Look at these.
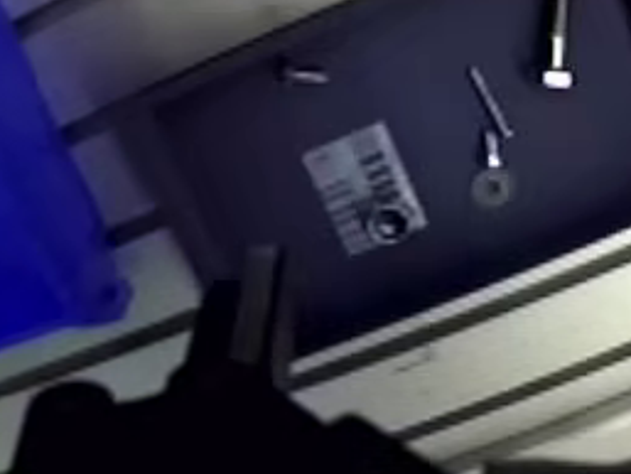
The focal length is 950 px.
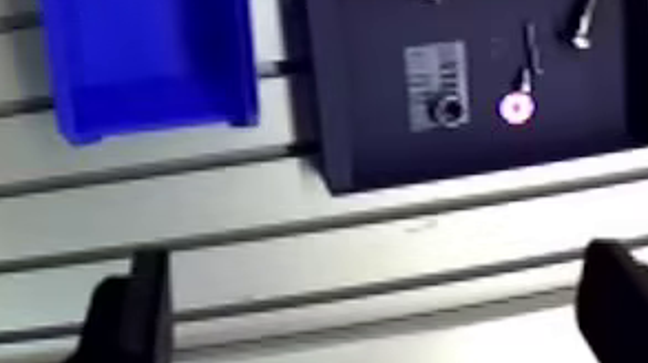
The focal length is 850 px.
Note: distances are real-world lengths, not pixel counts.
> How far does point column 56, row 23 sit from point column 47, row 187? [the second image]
134 millimeters or so.
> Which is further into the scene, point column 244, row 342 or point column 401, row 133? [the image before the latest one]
It's point column 401, row 133.
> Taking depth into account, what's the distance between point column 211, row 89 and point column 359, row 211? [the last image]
Just about 126 millimeters.
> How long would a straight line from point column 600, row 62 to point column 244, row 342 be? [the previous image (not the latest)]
About 277 millimeters apart.
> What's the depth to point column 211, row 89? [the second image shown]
Estimated at 466 millimeters.
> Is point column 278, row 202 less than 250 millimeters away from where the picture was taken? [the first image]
no
